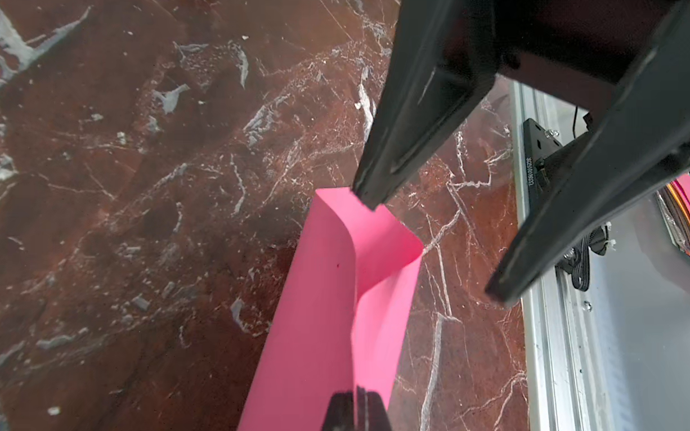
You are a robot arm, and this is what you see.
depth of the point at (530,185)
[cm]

41.4 cm.

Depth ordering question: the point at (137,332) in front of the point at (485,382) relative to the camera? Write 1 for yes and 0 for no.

1

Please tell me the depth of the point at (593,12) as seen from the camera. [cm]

10.1 cm.

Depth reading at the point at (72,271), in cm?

16.3 cm.

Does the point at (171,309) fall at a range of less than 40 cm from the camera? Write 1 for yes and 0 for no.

1

